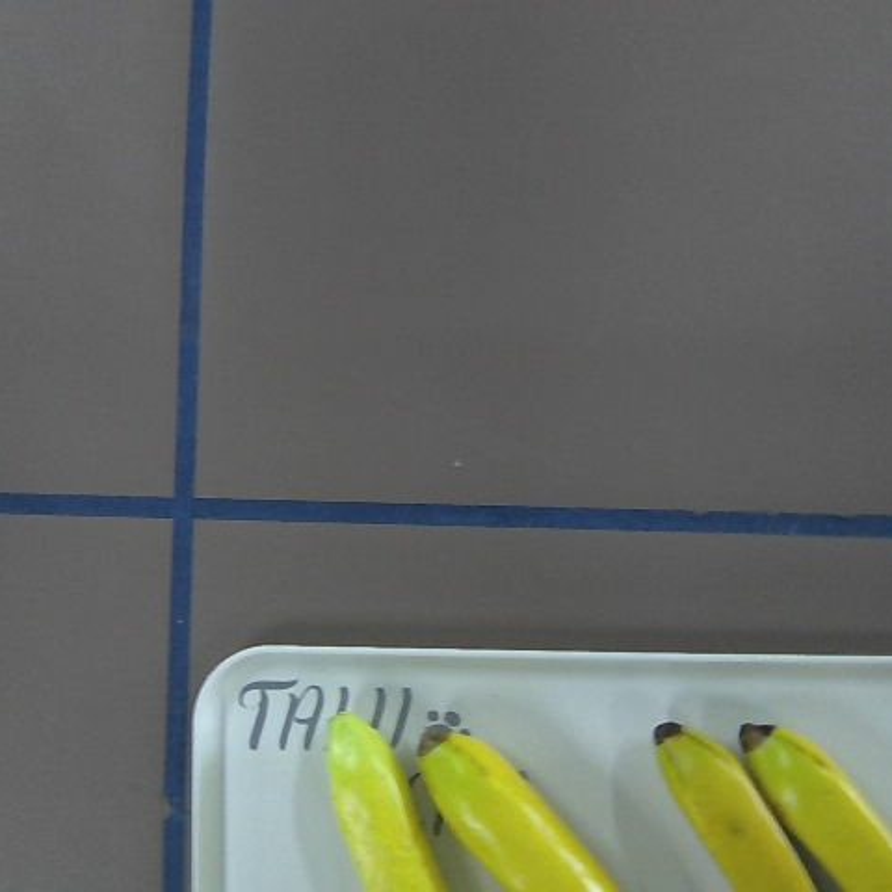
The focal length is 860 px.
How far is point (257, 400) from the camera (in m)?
0.403
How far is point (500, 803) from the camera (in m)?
0.350
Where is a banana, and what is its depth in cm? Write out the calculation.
Pixel: (813, 798)
Edges: (798, 837), (857, 792)
Span in pixels = √((857 - 798)² + (837 - 792)²) = 74 px
Real span ≈ 3.0 cm
Distance = focal length × real span / span in pixels = 860 × 3.0 / 74 = 34.9 cm
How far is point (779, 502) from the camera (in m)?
0.384
